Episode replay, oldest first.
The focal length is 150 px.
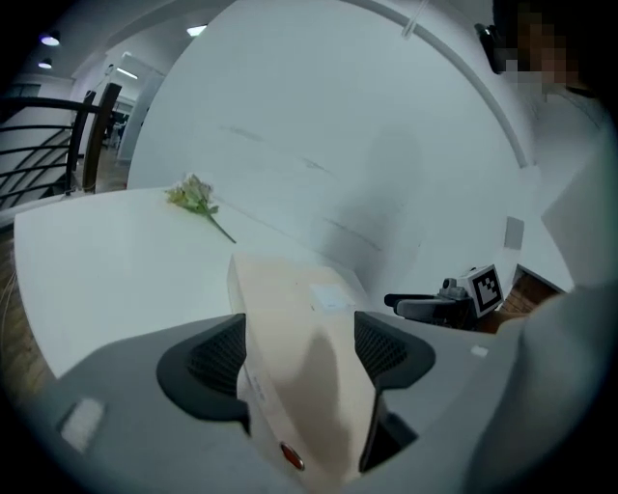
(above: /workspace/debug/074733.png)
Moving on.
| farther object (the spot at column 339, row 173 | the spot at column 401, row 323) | spot at column 339, row 173 |
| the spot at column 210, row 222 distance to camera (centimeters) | 36 |
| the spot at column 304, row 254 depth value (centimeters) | 52 |
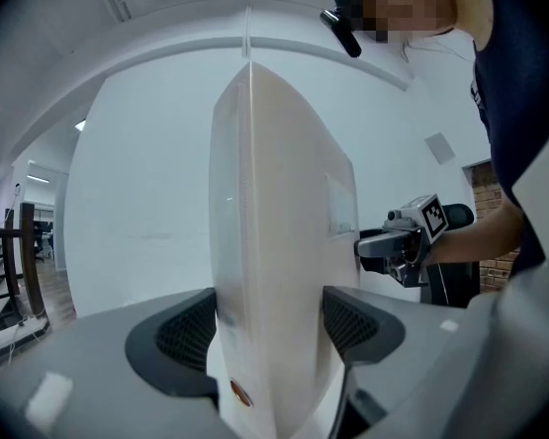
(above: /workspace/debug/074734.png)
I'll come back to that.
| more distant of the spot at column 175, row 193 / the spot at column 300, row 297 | spot at column 175, row 193 |
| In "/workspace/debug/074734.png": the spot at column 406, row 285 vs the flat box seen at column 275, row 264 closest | flat box seen at column 275, row 264 |
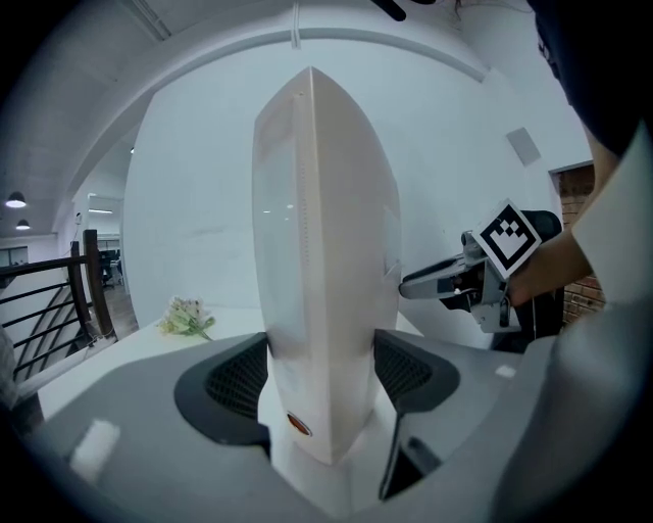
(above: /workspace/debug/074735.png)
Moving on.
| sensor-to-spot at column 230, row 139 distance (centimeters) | 44 |
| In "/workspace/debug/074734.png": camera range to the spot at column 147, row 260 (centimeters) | 47 |
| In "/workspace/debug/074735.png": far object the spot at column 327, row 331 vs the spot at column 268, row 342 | spot at column 268, row 342 |
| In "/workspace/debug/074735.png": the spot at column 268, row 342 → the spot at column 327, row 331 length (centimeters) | 4 |
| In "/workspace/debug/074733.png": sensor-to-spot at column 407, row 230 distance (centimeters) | 56 |
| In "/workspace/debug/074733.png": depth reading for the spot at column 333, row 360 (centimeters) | 13 |
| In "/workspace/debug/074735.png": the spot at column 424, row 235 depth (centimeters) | 48 |
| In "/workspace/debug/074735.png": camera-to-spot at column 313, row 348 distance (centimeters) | 6 |
